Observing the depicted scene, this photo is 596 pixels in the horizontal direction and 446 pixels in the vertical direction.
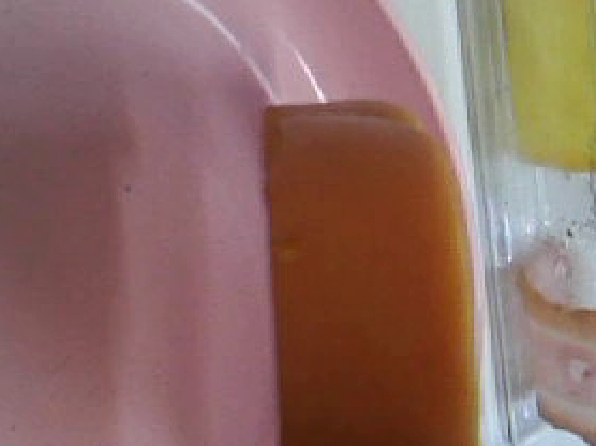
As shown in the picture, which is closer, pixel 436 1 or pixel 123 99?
pixel 123 99

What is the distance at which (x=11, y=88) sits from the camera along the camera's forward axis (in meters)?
0.198

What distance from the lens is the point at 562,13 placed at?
27.9 centimetres

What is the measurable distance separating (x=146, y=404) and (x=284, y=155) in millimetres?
138

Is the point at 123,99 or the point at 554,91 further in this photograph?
the point at 554,91

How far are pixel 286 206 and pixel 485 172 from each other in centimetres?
22.8

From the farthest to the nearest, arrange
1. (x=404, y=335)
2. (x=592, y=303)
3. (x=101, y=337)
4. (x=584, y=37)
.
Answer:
(x=592, y=303) → (x=584, y=37) → (x=101, y=337) → (x=404, y=335)

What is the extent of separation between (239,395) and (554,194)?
0.374ft

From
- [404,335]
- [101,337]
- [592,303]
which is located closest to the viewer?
[404,335]

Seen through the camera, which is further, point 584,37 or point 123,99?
point 584,37

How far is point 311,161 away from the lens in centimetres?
9.6

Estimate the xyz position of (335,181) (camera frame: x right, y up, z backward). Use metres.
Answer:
(0.003, 0.004, -0.094)

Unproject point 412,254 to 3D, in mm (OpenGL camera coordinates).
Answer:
(10, -3, -91)

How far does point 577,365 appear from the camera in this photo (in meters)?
0.304

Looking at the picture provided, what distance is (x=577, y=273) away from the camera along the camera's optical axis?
298 mm

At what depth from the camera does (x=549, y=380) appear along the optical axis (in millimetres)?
314

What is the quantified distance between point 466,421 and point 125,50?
14.4cm

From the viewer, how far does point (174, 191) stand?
0.226m

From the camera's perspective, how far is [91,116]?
0.211 metres

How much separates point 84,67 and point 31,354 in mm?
56

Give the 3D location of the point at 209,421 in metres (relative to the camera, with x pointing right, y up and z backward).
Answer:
(-0.020, -0.044, -0.237)

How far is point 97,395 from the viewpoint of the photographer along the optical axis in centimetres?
21.5
